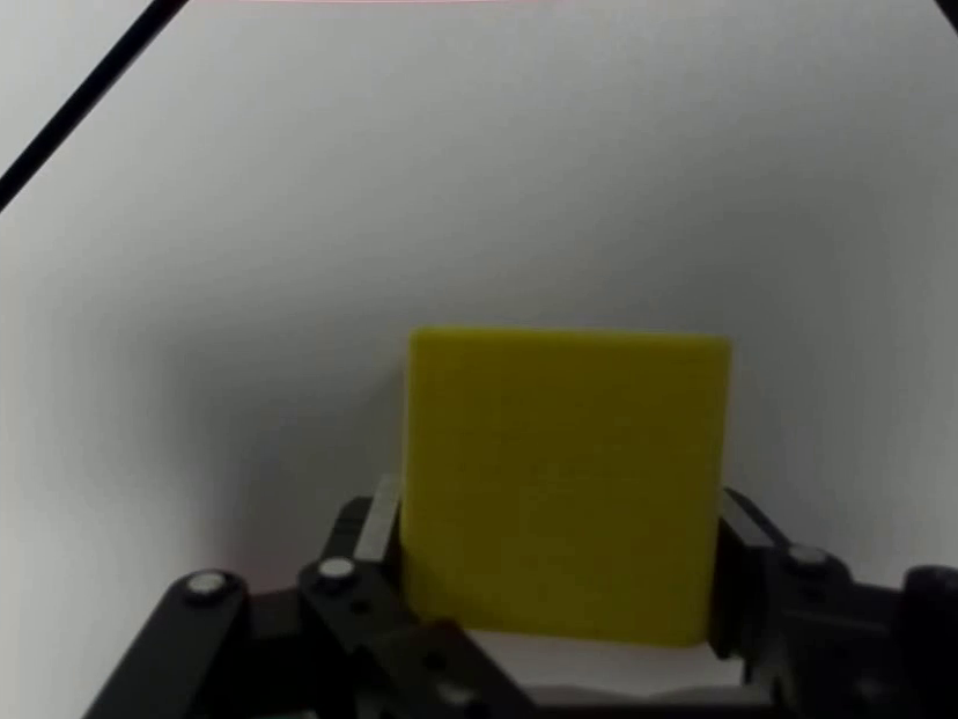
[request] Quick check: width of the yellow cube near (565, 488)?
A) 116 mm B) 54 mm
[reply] B
